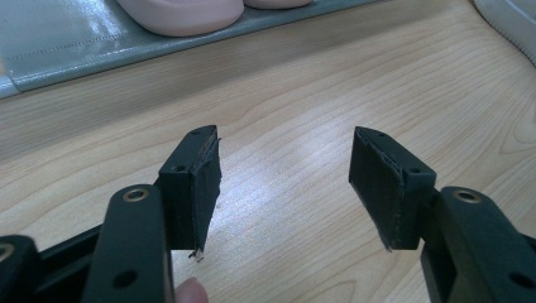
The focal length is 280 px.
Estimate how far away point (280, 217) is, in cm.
16.0
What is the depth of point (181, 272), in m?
0.14
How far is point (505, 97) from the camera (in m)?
0.27
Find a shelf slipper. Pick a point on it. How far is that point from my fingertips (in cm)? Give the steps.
Where the fingertips would meet: at (280, 139), depth ≈ 10.8 cm
Shelf slipper: at (176, 18), depth ≈ 18.7 cm
Ahead = object depth − fingertip depth = 18.7 − 10.8 = 7.9 cm
Right of the fingertips ≈ -6.8 cm
Down from the fingertips ≈ -8.7 cm
Distance = √(ahead² + right² + down²) = √(7.9² + (-6.8)² + (-8.7)²) = 13.6 cm
